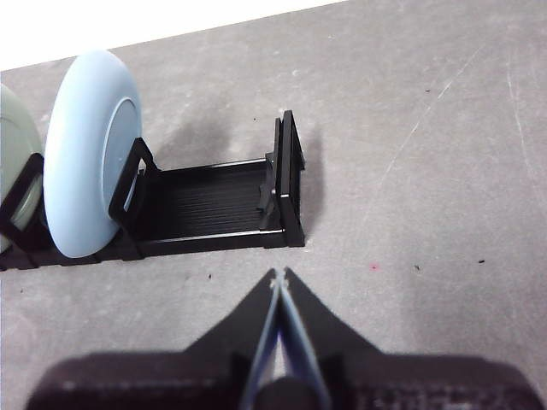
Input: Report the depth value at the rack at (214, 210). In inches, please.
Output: It's 16.9 inches away.
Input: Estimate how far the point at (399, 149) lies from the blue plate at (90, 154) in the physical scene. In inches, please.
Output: Straight line: 12.3 inches.
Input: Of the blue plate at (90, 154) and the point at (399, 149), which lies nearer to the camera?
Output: The blue plate at (90, 154) is closer to the camera.
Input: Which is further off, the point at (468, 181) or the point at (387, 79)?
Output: Farther: the point at (387, 79)
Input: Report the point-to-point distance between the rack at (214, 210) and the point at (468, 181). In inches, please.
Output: My estimate is 10.5 inches.
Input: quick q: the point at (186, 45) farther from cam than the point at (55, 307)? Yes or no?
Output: Yes
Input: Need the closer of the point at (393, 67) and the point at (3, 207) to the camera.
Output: It's the point at (3, 207).
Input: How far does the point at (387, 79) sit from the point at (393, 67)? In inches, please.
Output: approx 1.0 inches
